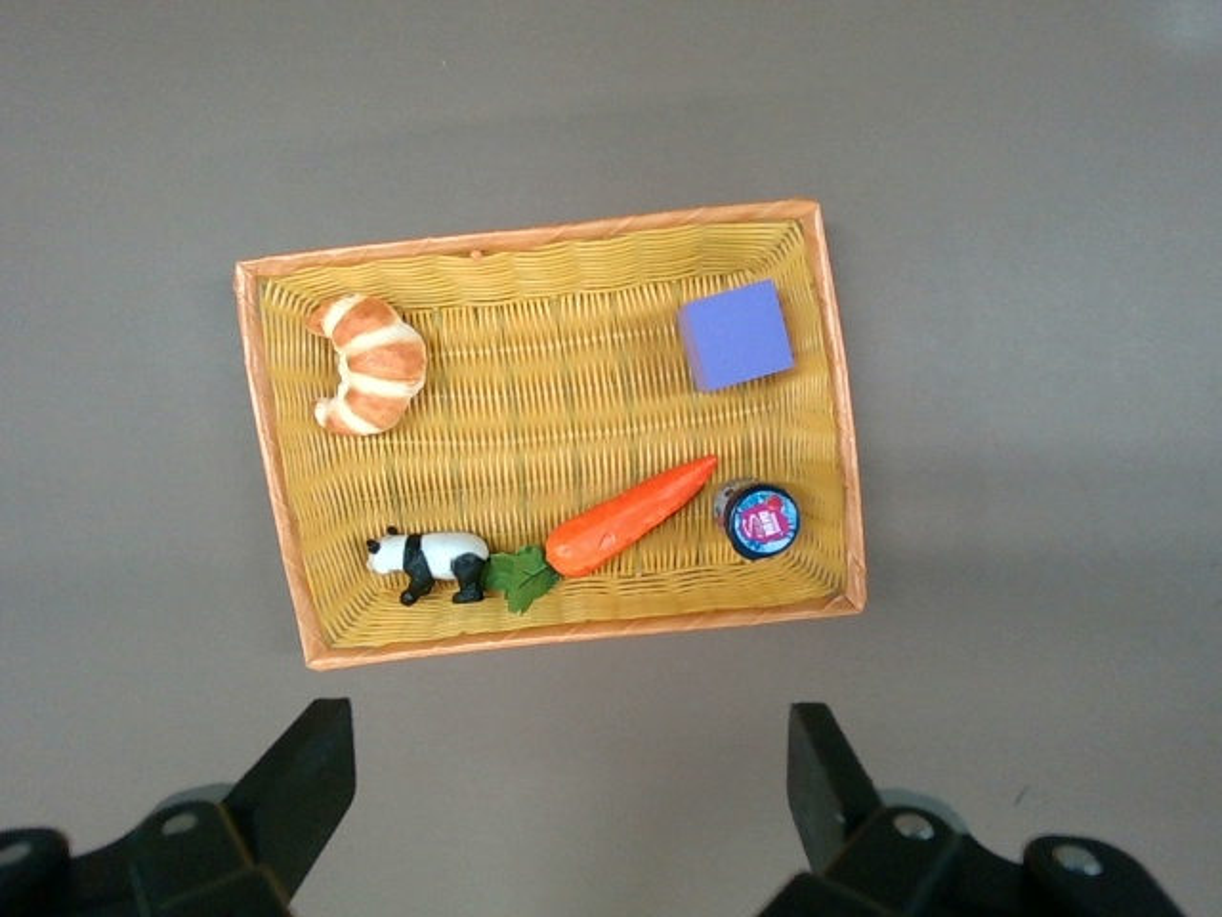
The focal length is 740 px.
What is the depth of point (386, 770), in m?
0.580
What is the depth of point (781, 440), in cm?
55.0
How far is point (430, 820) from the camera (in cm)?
58.3
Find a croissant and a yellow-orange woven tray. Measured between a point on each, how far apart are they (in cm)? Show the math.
Croissant: at (379, 348), depth: about 50.5 cm
Yellow-orange woven tray: at (558, 400), depth: about 55.6 cm
Gap in the image plane: about 12.3 cm
Depth gap = 55.6 - 50.5 = 5.1 cm
Total distance = sqrt(gap in the image plane^2 + depth gap^2) = sqrt(12.3^2 + 5.1^2) = 13.3 cm
